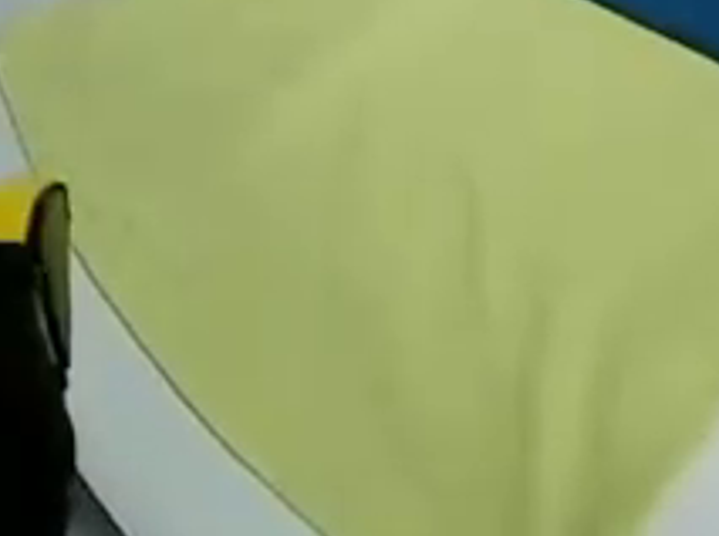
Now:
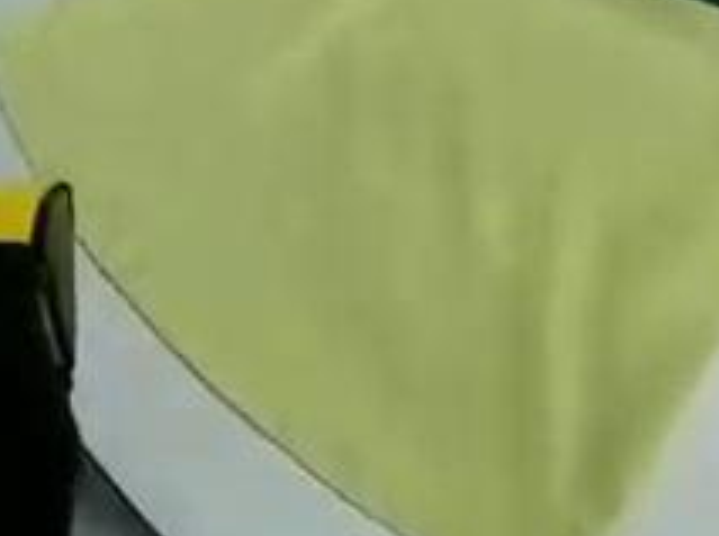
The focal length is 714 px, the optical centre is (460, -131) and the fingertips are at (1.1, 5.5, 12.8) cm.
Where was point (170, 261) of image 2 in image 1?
[168, 288]
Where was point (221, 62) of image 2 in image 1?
[232, 83]
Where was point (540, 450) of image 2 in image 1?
[526, 515]
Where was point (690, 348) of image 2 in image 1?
[685, 424]
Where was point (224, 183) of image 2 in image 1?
[228, 211]
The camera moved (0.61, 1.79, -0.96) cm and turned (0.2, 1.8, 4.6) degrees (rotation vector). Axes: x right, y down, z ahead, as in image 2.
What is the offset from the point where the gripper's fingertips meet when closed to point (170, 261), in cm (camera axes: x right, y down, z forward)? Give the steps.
Same point in image 1: (168, 288)
Lens distortion: too large to triangulate
Depth: about 21.9 cm
Right of the camera: about -10.7 cm
Down from the camera: about 14.5 cm
From the fingertips = (right, down, depth) - fingertips = (-10.7, 14.5, 21.9) - (1.1, 5.5, 12.8) = (-11.8, 9.0, 9.1) cm
Would closing now pinch that exact spot? no
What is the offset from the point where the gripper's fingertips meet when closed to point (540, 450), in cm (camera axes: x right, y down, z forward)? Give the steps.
Same point in image 1: (526, 515)
Lens distortion: too large to triangulate
Depth: about 15.5 cm
Right of the camera: about 2.3 cm
Down from the camera: about 16.8 cm
From the fingertips = (right, down, depth) - fingertips = (2.3, 16.8, 15.5) - (1.1, 5.5, 12.8) = (1.2, 11.3, 2.7) cm
Would closing now pinch that exact spot? no
